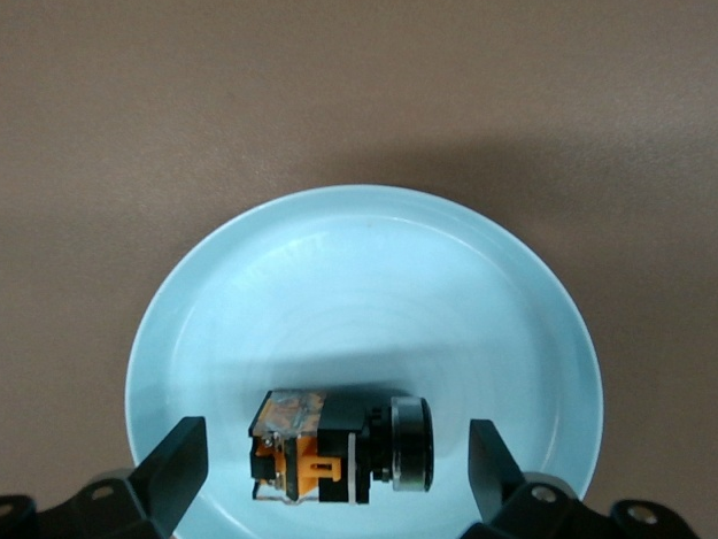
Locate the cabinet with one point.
I can't tell, because I don't see any cabinet.
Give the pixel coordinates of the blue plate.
column 362, row 236
